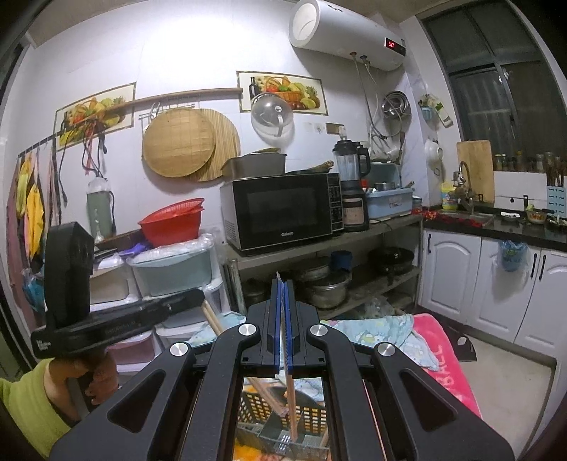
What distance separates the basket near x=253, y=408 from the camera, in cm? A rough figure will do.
It's 31 cm away.
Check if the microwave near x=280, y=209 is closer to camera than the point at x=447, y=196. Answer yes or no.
yes
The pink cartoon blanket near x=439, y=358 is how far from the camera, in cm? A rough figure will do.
Looks like 38 cm.
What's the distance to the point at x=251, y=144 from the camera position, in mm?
About 1113 mm.
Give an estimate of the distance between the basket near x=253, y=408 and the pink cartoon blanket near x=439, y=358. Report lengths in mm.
~467 mm
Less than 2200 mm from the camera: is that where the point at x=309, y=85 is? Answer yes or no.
yes
